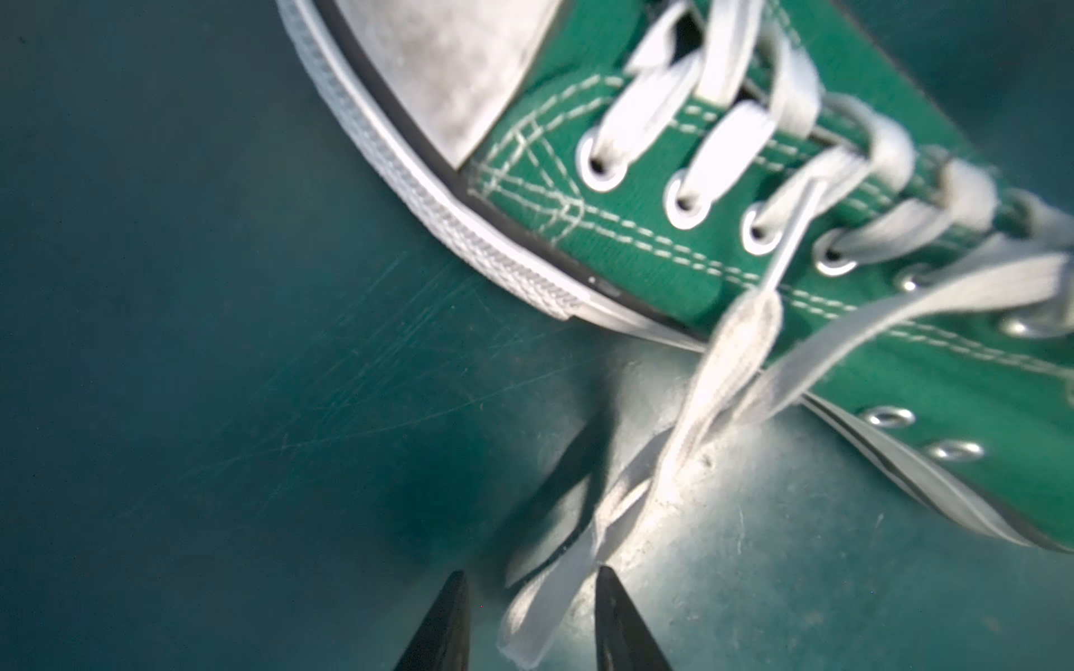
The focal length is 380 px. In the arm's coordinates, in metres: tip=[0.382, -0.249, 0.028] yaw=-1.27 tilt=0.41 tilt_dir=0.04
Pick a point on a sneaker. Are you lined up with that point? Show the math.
Sneaker: at (628, 150)
Spot straight below the gripper: (518, 537)
Gap right in the image ≈ 0.017 m
Gap up in the image ≈ 0.087 m
Image right, in the arm's axes = (cos(yaw), sin(yaw)) = (cos(-1.27), sin(-1.27)) = (0.296, -0.955)
Image up, in the arm's axes = (-sin(yaw), cos(yaw)) = (0.955, 0.296)
Move = gap right * image right + gap up * image up = 0.017 * (0.296, -0.955) + 0.087 * (0.955, 0.296) = (0.088, 0.010) m
Target = tip + move = (0.382, -0.249) + (0.088, 0.010) = (0.470, -0.239) m
Distance to move = sqrt(0.088^2 + 0.010^2) = 0.089 m
Lined up (within 0.02 m)? 0.089 >= 0.02, so no
